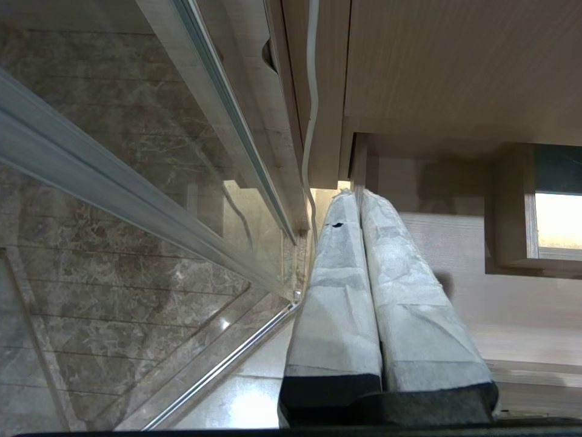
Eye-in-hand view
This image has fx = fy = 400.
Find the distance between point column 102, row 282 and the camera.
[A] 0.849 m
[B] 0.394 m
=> [A] 0.849 m
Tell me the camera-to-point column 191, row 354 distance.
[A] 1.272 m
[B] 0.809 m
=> [B] 0.809 m
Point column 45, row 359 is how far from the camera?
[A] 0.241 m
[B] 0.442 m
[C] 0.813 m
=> [C] 0.813 m
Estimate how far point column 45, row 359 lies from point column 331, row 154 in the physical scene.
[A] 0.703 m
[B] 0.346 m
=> [A] 0.703 m
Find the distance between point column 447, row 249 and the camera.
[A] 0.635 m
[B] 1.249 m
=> [A] 0.635 m
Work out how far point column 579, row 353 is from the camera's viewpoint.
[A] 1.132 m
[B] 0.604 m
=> [B] 0.604 m
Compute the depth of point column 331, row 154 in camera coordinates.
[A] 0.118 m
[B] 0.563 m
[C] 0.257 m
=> [B] 0.563 m
